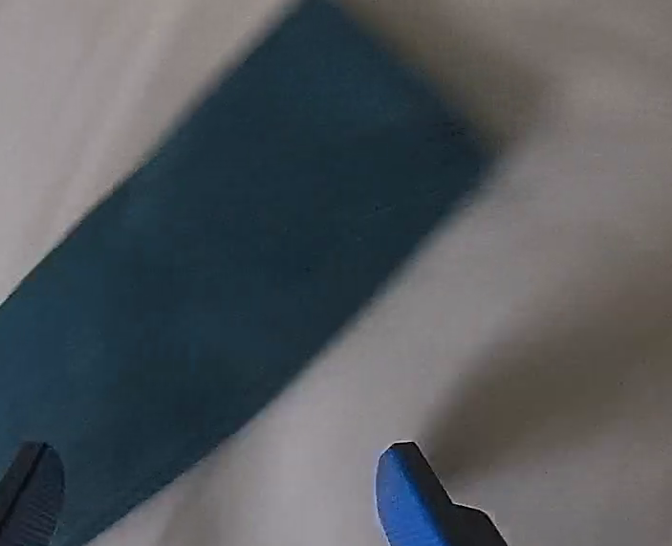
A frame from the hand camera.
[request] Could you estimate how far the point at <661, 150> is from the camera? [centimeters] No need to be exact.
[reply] Depth: 14cm.
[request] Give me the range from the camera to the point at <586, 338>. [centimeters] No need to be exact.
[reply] Close to 14cm.
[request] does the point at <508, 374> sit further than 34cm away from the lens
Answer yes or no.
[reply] no
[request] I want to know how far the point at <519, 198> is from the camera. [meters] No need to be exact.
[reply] It's about 0.16m away.
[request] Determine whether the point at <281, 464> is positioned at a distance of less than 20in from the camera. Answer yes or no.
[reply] yes
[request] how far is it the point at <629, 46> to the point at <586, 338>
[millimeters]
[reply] approx 94mm
